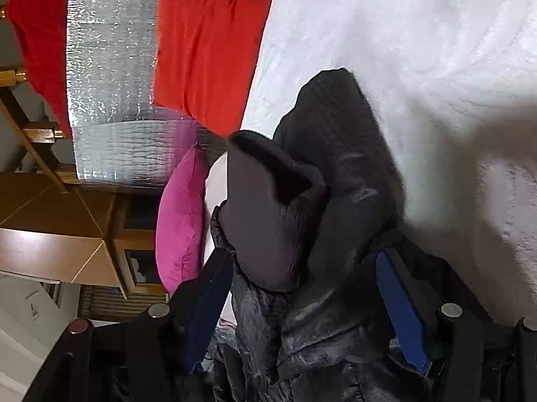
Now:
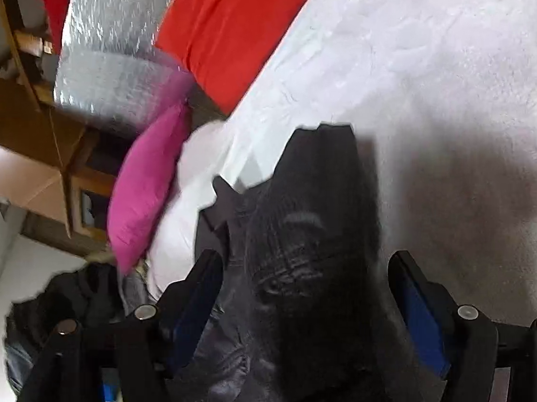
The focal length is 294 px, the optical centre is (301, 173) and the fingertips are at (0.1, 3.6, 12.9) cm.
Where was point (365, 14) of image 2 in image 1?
[301, 19]
